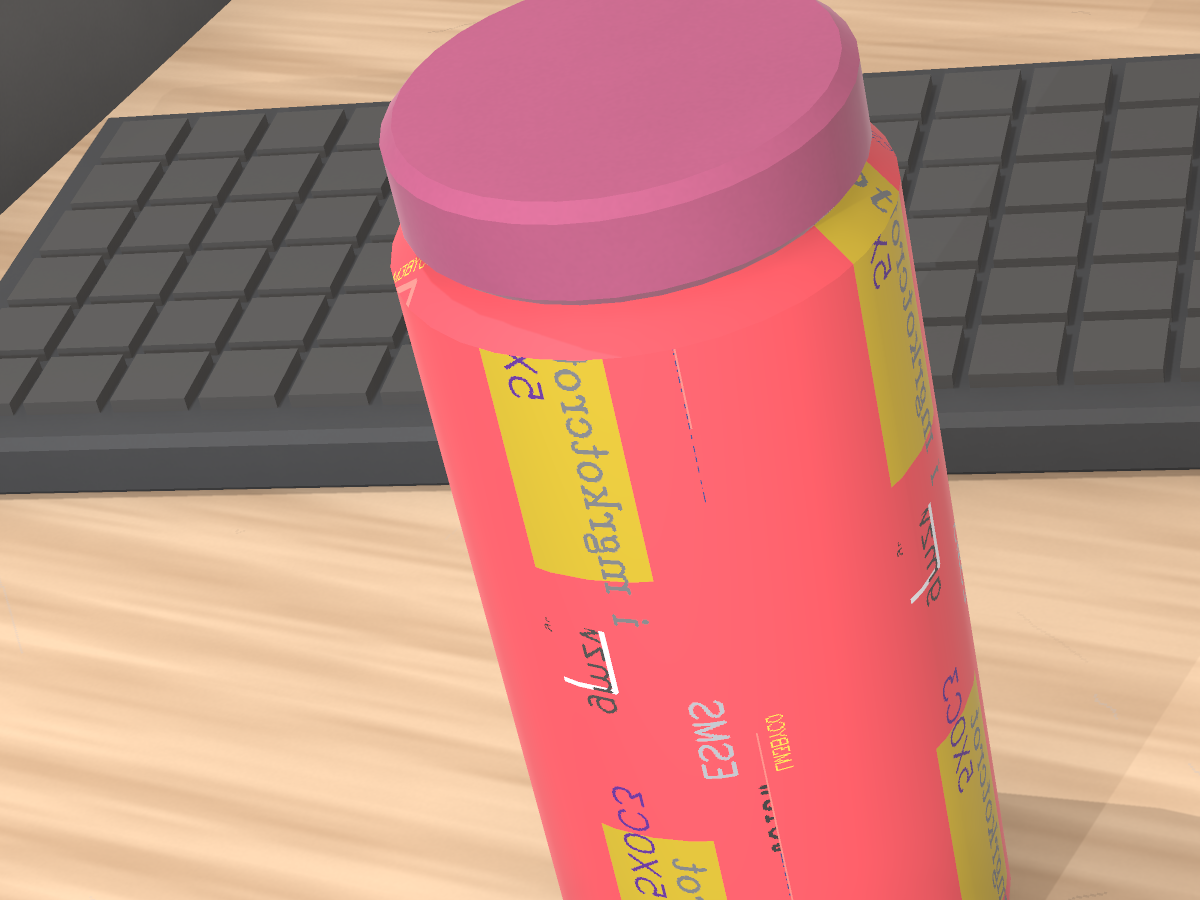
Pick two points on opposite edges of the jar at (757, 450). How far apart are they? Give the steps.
Real size ≈ 6.6 cm
Opposite edges: (454, 499), (938, 422)
Apparent size = √((938 - 454)² + (499 - 422)²) = 490 px
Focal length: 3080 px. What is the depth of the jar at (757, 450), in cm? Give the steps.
Depth = focal length · real size / apparent size = 3080 · 6.6 / 490 = 41.5 cm
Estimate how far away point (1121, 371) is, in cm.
55.2
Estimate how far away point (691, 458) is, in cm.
38.5
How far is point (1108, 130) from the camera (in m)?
0.625
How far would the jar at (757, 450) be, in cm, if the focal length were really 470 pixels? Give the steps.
Depth = focal length · real size / apparent size = 470 · 6.6 / 490 = 6.3 cm
